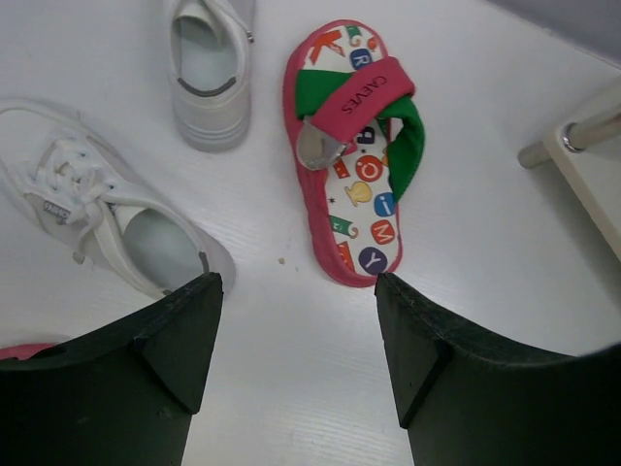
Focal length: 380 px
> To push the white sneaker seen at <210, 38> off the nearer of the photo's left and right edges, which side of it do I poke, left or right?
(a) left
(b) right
b
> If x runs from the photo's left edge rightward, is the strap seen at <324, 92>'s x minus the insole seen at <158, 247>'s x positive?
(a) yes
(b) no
a
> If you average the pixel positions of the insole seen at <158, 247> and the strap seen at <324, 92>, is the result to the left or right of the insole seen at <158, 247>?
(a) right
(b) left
a
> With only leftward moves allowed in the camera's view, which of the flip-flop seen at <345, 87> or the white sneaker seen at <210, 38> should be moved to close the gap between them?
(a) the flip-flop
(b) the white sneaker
a
